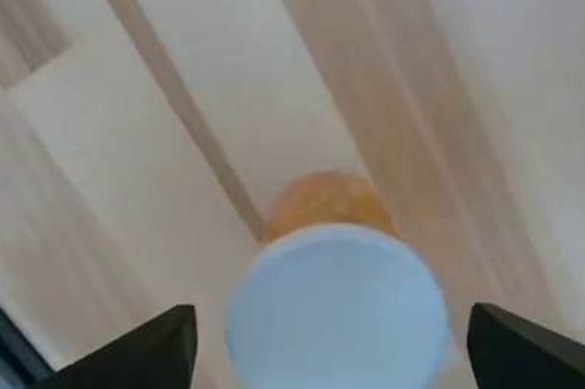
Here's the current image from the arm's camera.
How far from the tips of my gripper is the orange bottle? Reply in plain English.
The straight-line distance between the gripper tips and the orange bottle is 0.5 in.
